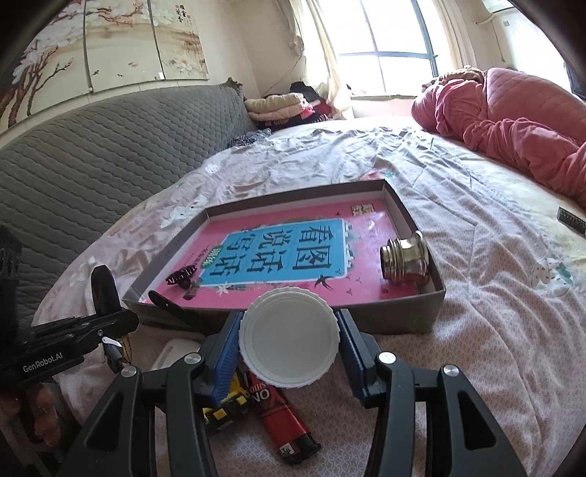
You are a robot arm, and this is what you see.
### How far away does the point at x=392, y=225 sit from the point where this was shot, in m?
about 0.243 m

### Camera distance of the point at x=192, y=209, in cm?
about 49.1 cm

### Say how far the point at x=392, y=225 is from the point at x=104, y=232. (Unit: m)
about 0.872 m

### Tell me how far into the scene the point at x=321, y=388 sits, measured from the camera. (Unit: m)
about 0.130 m

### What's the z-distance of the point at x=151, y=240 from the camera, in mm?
about 395 mm

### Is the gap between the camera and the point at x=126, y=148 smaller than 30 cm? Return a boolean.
false

